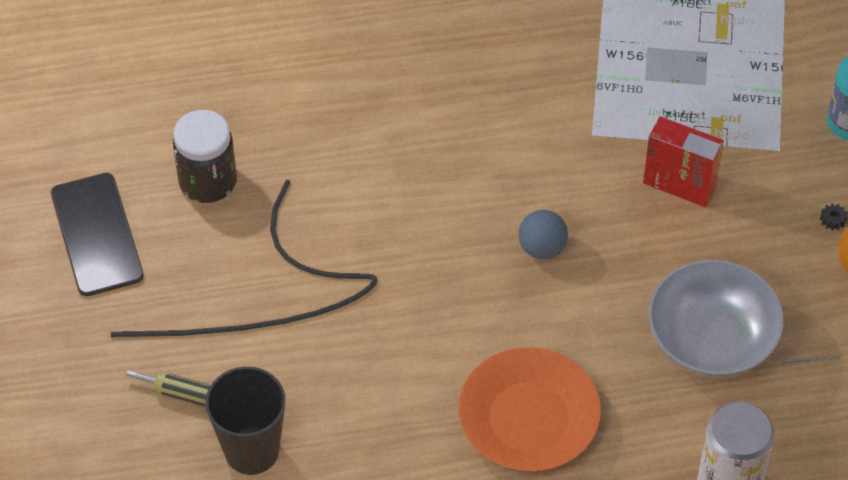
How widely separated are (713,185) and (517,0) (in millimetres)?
348

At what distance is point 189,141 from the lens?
8.653 ft

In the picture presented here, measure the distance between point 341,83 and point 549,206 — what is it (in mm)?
287

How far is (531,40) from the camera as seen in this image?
2832 mm

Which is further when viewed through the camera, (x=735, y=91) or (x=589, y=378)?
(x=735, y=91)

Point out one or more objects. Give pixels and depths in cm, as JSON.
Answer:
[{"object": "gear", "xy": [831, 220], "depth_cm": 268.0}, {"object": "cup", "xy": [247, 417], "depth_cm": 253.4}]

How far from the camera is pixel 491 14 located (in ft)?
9.363

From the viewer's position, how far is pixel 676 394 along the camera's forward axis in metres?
2.573

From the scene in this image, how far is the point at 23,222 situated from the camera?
269.6 cm

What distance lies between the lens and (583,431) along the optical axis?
8.305ft

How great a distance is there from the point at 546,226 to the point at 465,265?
0.335 feet

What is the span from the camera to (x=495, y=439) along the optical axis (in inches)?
99.87

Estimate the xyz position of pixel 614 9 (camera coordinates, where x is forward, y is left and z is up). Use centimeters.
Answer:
(285.7, -22.1, 26.8)

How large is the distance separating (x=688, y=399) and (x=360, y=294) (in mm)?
367

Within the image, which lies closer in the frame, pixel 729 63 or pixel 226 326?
pixel 226 326

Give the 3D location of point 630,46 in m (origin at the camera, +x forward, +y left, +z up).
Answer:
(2.827, -0.237, 0.222)

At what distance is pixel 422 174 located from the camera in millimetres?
2729

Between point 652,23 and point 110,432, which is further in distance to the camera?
point 652,23
